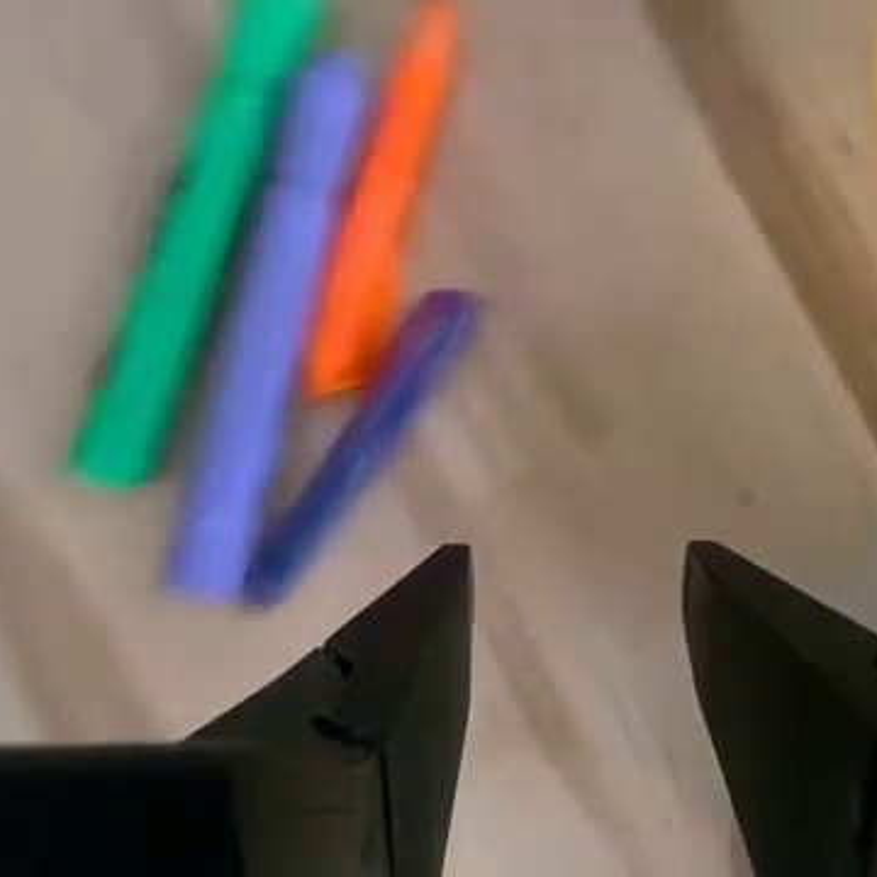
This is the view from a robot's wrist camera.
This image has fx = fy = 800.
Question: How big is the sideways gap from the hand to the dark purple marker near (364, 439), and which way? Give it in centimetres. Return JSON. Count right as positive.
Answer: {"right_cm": -4.0}

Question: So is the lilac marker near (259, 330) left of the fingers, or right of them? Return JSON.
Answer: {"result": "left"}

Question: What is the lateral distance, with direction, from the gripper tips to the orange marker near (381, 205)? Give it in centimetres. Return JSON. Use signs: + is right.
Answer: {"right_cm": -3.6}

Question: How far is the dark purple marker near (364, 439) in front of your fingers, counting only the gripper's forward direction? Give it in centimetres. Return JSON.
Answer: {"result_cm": 6.7}

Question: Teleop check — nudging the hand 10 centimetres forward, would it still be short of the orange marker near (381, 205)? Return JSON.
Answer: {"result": false}

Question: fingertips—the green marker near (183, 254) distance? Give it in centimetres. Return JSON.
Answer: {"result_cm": 11.2}

